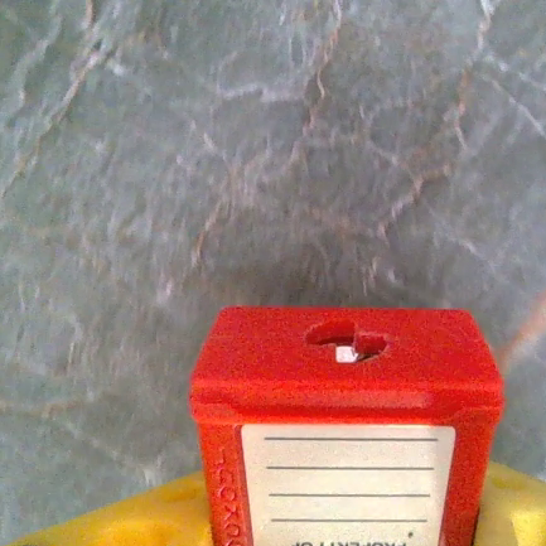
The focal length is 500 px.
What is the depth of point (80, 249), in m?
0.09
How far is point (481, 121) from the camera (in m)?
0.08
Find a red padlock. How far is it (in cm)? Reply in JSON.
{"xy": [346, 421], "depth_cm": 6.2}
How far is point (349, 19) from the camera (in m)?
0.07
